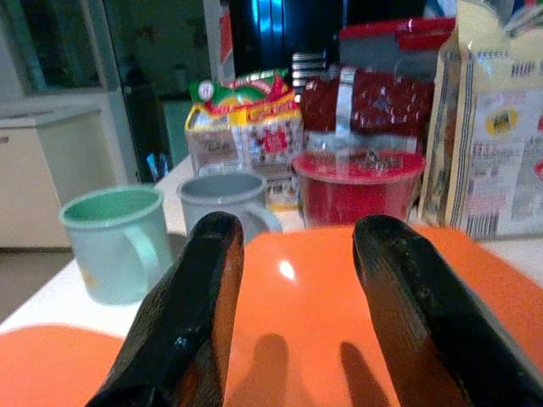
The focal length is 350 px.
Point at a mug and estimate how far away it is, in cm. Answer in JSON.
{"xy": [115, 225], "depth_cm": 25.7}
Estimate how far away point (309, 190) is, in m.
0.337
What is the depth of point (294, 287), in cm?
24.1
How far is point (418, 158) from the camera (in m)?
0.338
